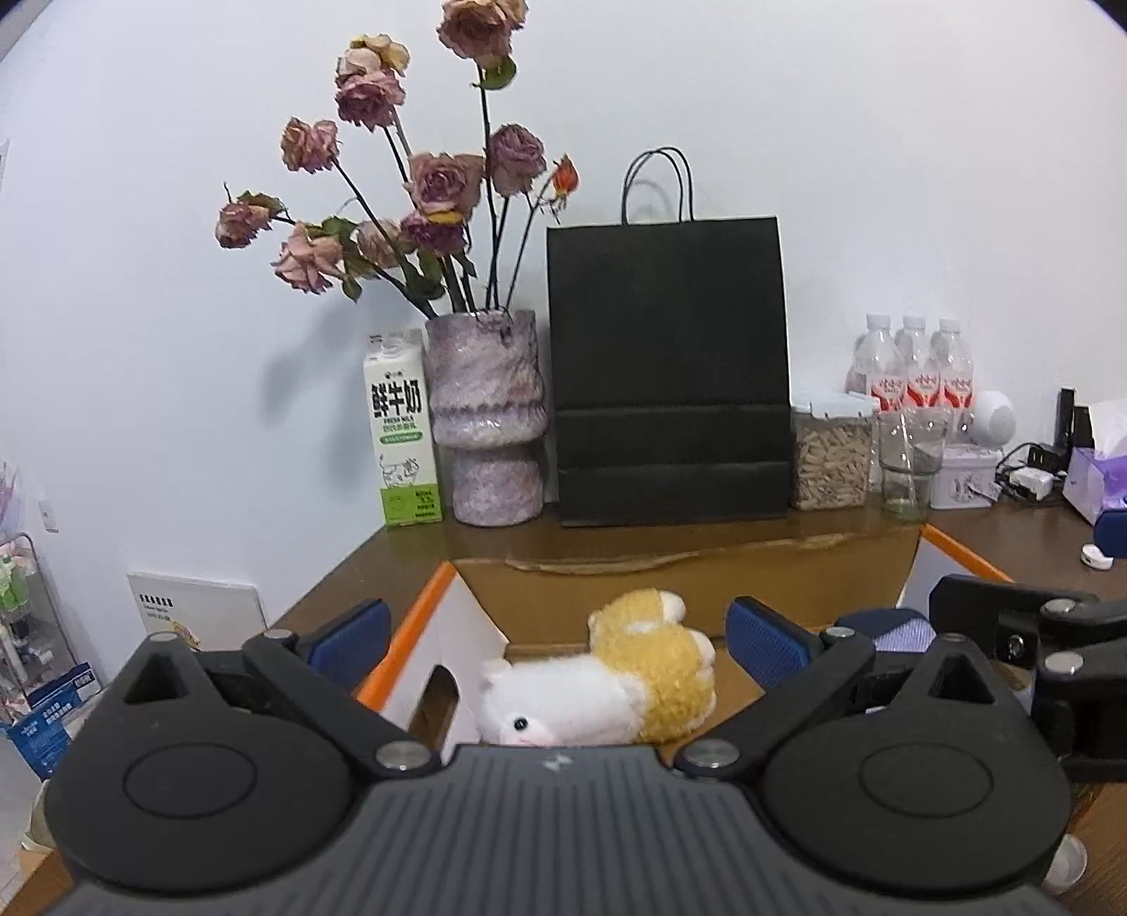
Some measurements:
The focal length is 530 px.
Measure the width of the black paper bag from the image. Measure in cm. Tell me briefly.
=> Edge to edge, the black paper bag spans 25.2 centimeters.
What's the range from the camera to the open cardboard box (cm)? Use a full sentence.
=> The distance from the camera to the open cardboard box comes out to 31.8 centimeters.
Give me the range from the camera to the milk carton. Measure in cm. Use a full sentence.
=> The milk carton has a depth from the camera of 60.1 centimeters.
